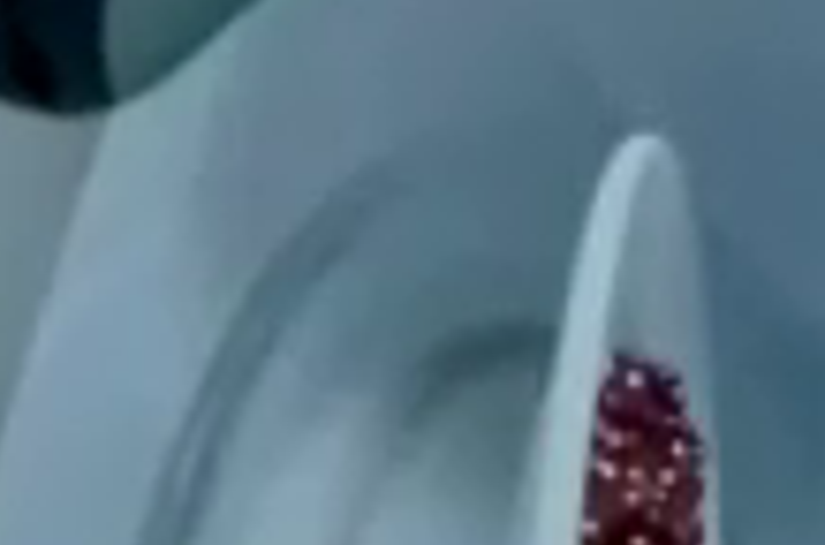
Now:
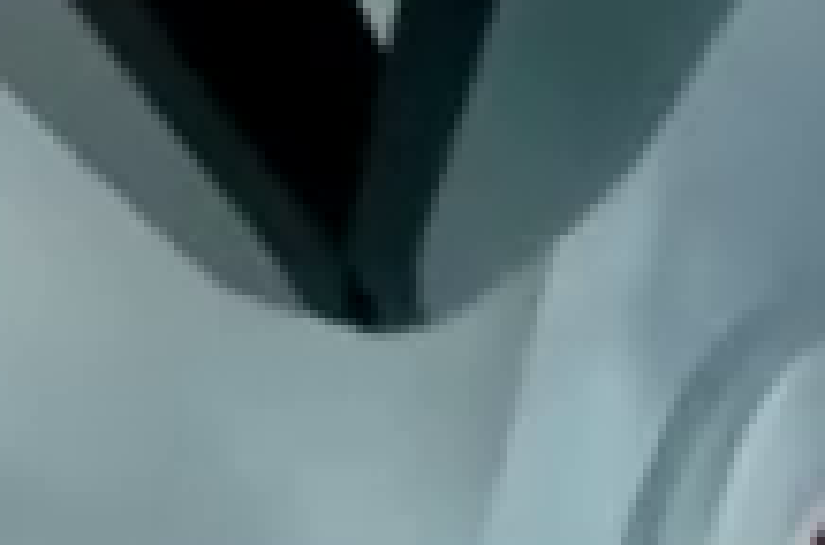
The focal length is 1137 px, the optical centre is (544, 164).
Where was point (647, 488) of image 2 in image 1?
[227, 392]
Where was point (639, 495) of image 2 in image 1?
[216, 402]
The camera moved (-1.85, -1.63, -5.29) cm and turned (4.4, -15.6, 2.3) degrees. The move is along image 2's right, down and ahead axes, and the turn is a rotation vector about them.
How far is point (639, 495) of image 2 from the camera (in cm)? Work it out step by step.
In image 1: (216, 402)
Lens distortion: too large to triangulate
Depth ~ 20.1 cm
